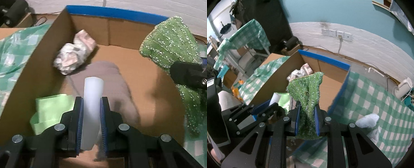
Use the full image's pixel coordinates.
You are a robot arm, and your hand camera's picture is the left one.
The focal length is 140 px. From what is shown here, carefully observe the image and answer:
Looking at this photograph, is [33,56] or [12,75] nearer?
[33,56]

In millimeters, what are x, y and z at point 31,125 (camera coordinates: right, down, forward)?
(-125, 79, 216)

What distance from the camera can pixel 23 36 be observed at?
1.130 ft

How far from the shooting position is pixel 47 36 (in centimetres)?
22.4

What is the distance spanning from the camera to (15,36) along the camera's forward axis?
0.336 m

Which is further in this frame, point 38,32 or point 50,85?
point 38,32

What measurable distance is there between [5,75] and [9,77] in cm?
1.6

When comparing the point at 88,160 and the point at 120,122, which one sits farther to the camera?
the point at 88,160

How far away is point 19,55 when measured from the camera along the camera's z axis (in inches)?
13.04

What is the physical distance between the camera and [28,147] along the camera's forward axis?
0.066 meters

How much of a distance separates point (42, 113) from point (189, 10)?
3.367 ft

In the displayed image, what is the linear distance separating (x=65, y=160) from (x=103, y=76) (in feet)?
0.576

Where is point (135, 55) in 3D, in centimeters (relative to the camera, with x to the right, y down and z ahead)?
(7.8, -6.7, 32.7)

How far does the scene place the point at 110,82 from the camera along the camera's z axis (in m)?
0.252

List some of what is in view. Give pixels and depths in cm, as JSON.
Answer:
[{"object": "light green cloth", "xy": [50, 111], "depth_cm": 23.3}, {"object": "open cardboard box", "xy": [36, 57], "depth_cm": 20.8}, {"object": "sparkly green cloth", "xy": [172, 45], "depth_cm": 10.7}, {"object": "grey cushion", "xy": [113, 80], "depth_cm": 25.4}, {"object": "crumpled white-and-pink cloth", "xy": [74, 54], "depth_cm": 26.0}]

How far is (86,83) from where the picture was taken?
128mm

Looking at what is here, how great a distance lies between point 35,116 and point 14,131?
0.055 metres

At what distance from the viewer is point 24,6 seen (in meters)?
0.778
